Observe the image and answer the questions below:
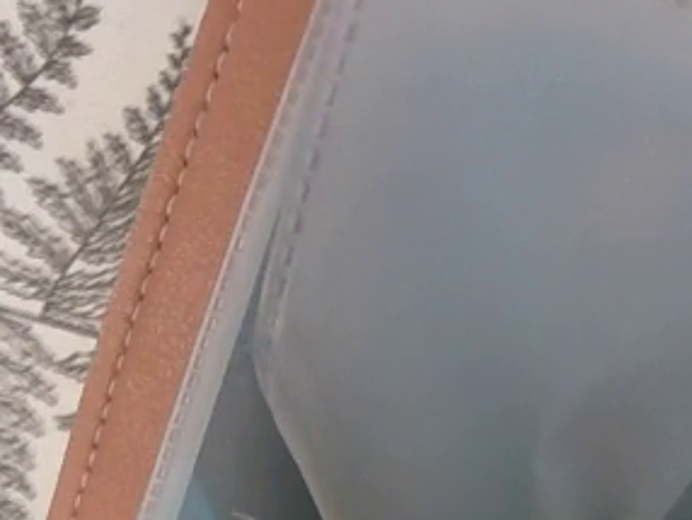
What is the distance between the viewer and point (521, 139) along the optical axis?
3.24 inches

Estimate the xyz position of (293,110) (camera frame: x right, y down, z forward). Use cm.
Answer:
(-0.5, -1.5, 9.5)

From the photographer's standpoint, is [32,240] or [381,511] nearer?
[381,511]

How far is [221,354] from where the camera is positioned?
10.5 cm

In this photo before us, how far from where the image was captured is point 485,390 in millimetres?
84

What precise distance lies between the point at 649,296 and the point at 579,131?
1.6 cm

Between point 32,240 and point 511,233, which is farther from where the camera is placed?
point 32,240

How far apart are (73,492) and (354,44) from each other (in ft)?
0.201

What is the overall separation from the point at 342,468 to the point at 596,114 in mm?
38

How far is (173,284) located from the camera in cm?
10.5

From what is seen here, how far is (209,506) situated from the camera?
0.359 ft

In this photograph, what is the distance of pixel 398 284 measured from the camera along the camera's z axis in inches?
3.31

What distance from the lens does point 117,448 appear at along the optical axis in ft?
0.364

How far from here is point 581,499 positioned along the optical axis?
0.276 ft

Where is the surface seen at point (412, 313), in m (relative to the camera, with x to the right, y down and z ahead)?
(0.006, 0.005, 0.084)

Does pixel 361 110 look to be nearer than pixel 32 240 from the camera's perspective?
Yes

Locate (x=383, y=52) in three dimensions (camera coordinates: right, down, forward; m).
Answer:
(0.003, -0.018, 0.084)

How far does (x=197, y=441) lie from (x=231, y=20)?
45 millimetres

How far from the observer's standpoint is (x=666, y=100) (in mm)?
80

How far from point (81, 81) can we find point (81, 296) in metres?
0.023
